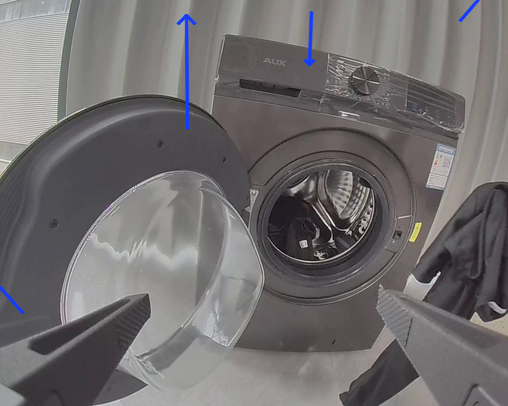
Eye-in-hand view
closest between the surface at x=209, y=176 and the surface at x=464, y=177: the surface at x=209, y=176
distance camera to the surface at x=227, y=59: 0.406 m
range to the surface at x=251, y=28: 0.717 m
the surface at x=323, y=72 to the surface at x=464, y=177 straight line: 1.086 m
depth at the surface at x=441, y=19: 0.665 m
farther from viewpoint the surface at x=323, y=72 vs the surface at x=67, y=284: the surface at x=323, y=72
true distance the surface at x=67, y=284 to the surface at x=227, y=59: 0.428 m
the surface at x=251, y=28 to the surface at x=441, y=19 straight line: 0.816 m
